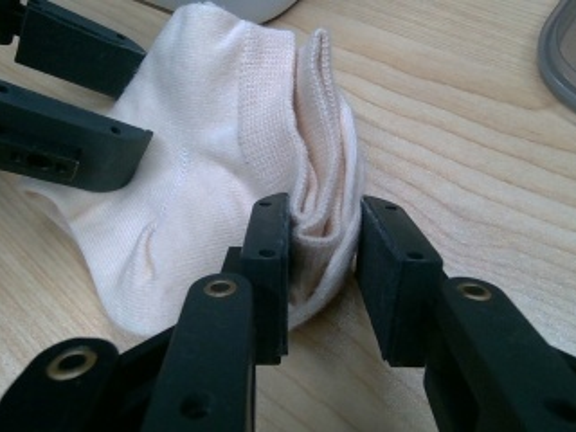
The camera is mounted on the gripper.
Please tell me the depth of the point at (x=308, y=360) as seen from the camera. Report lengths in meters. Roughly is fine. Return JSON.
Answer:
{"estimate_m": 0.10}
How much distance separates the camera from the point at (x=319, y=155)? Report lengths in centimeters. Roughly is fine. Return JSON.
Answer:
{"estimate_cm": 9}
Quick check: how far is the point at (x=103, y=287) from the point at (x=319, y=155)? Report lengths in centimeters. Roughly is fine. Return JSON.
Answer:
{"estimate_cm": 7}
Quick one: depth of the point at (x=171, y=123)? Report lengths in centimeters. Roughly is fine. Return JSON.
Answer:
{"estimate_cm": 11}
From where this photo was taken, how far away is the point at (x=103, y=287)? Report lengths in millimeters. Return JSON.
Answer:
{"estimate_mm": 104}
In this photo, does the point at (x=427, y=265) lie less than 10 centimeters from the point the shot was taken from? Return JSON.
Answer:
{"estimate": true}
